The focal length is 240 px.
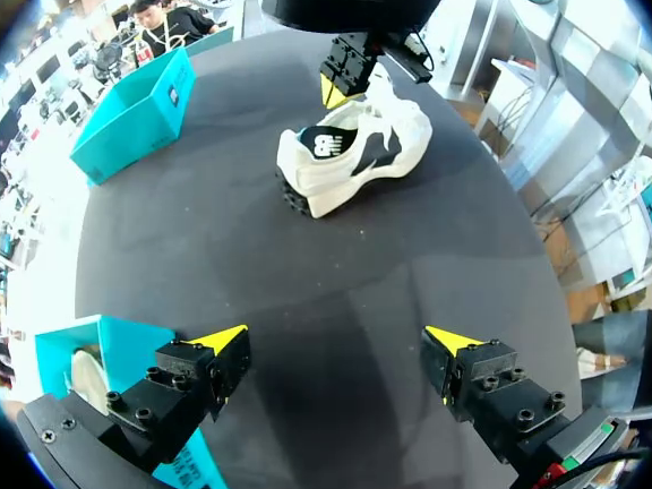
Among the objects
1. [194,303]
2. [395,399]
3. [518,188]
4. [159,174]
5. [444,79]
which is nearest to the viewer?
[395,399]

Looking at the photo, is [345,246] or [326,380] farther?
[345,246]

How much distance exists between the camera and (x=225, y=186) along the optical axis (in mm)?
374

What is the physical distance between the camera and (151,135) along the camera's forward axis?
0.387 m

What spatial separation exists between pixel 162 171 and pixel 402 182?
47.2 cm

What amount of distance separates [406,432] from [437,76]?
8.283 feet

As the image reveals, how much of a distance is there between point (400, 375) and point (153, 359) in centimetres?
31.0

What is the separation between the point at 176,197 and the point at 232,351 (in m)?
0.394

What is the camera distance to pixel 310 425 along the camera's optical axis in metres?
0.238

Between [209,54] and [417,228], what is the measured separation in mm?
998

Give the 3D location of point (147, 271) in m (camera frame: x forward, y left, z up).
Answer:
(0.320, 0.300, -0.046)

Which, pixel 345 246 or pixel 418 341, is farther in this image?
pixel 345 246

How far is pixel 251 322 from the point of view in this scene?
291mm

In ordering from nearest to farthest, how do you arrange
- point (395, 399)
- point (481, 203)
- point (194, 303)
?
point (395, 399)
point (194, 303)
point (481, 203)

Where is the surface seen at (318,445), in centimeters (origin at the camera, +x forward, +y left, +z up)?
(22.6, 1.3, -25.7)

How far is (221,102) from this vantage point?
47.8cm

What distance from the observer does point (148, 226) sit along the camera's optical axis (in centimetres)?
35.2

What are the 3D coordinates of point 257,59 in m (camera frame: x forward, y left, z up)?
(0.573, 0.227, 0.586)

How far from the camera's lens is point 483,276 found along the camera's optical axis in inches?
11.83

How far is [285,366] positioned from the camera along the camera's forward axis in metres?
0.269

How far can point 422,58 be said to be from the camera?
123mm

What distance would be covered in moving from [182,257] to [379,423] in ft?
1.205

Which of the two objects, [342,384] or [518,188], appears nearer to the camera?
[342,384]
